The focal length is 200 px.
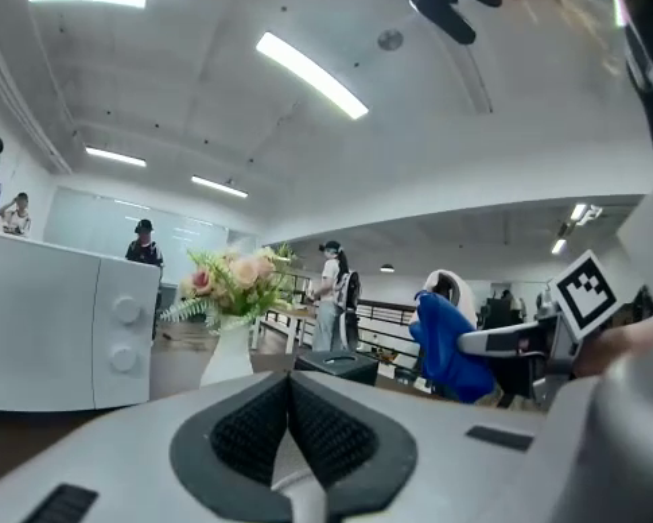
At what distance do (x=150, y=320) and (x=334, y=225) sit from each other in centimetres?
381.1

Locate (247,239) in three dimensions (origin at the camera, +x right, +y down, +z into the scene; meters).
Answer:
(-2.168, -0.634, 5.292)

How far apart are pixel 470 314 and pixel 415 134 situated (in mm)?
3038

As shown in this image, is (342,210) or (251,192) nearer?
(342,210)

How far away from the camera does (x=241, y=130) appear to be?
3.317 metres

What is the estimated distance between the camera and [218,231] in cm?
467.5

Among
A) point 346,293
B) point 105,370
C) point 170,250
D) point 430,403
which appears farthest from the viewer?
point 170,250

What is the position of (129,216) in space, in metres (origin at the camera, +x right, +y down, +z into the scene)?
(-4.150, -1.054, 3.088)

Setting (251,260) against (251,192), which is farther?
(251,192)

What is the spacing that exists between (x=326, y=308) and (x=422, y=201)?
198.9 centimetres

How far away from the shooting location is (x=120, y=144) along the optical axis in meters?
2.616

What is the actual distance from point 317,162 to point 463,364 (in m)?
4.646

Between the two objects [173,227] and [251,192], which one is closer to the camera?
[173,227]

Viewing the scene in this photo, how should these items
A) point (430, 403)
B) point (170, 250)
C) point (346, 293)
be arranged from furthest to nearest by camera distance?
point (170, 250), point (346, 293), point (430, 403)

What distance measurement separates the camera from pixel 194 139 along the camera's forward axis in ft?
10.947

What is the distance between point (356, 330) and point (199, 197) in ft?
15.339

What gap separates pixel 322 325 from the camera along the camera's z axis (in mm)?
2319

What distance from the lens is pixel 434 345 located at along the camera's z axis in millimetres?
245

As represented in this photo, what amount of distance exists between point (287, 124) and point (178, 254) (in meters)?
3.683

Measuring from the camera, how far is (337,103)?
180.1 centimetres

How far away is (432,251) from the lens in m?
4.486

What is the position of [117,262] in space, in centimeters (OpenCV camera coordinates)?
(-29.5, -0.2, 19.8)

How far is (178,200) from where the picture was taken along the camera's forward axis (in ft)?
12.918
